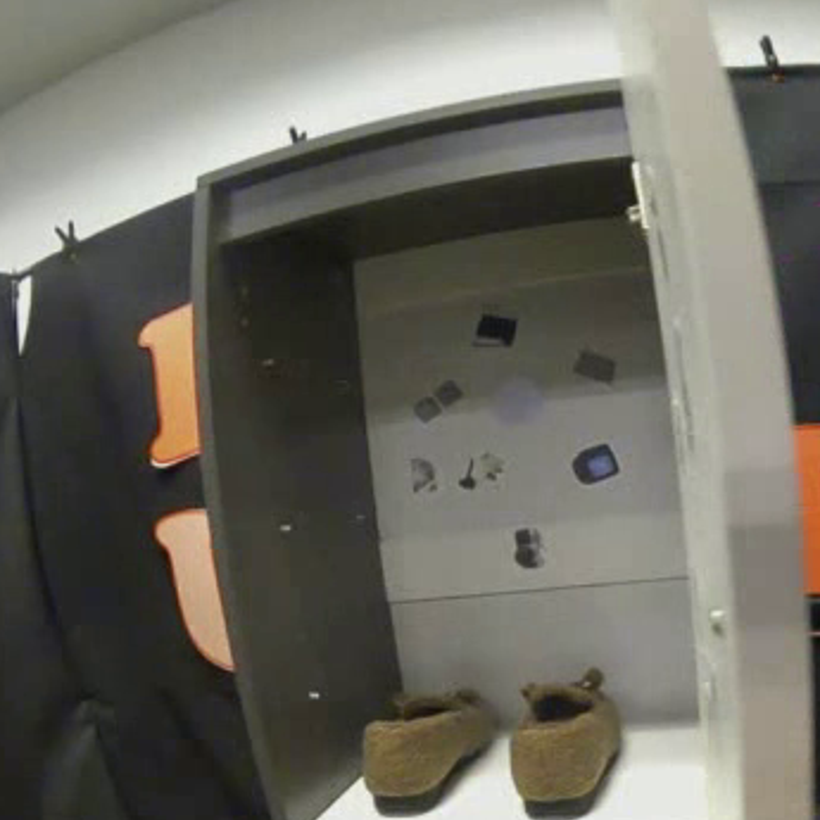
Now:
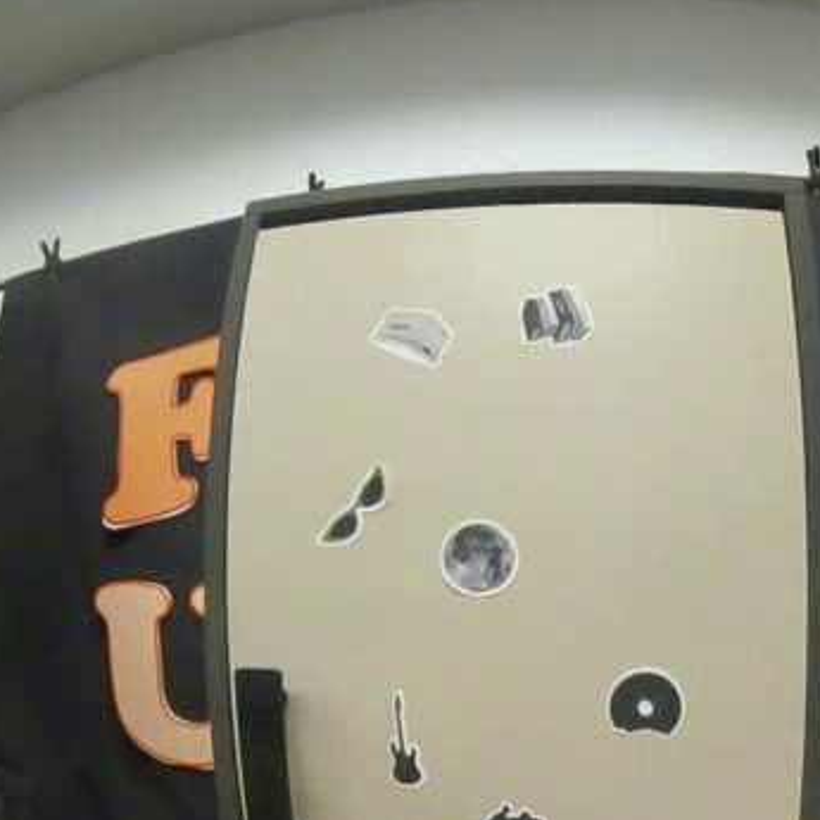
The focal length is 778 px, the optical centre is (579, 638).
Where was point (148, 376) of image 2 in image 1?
[174, 328]
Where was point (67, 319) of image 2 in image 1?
[93, 291]
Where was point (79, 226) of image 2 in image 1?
[90, 207]
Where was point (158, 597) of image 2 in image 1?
[208, 530]
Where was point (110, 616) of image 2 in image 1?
[171, 546]
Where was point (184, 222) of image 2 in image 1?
[188, 180]
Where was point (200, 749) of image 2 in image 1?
hidden
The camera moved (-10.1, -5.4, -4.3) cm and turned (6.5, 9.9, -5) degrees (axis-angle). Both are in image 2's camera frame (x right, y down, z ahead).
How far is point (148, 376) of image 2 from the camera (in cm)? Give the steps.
Same point in image 1: (174, 328)
Lens distortion: too large to triangulate
Estimated depth: about 98.3 cm
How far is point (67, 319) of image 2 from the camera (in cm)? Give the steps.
Same point in image 1: (93, 291)
Lens distortion: too large to triangulate
Estimated depth: about 99.0 cm
